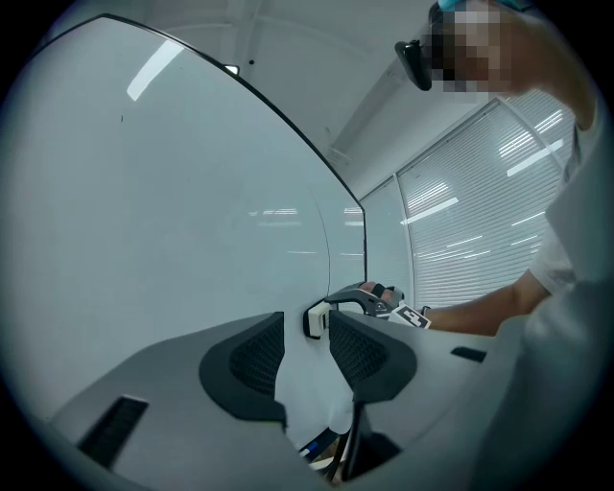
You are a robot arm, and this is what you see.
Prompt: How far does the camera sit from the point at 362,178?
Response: Estimated at 164.7 centimetres.

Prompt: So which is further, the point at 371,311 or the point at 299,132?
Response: Probably the point at 299,132.

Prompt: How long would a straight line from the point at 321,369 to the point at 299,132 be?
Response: Straight line: 63.4 centimetres.

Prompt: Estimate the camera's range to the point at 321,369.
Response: Around 28.2 centimetres.

